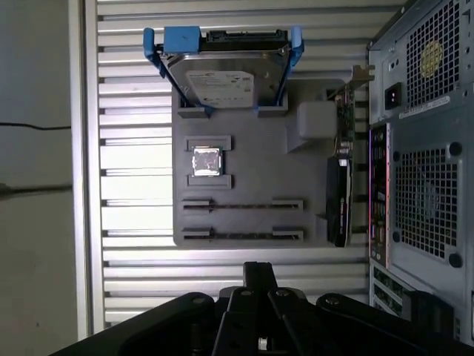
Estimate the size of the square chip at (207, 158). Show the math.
Actual size ≈ 3.5 cm
Endpoints: (207, 147), (207, 176)
Apparent size = 176 - 147 = 29 px
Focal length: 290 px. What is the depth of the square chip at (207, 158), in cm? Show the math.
Distance = focal length · actual size / apparent size = 290 · 3.5 / 29 = 35.0 cm
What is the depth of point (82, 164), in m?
0.374
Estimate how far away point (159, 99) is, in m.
0.372
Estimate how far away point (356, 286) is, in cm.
36.7
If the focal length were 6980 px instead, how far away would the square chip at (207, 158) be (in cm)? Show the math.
Distance = focal length · actual size / apparent size = 6980 · 3.5 / 29 = 842.4 cm
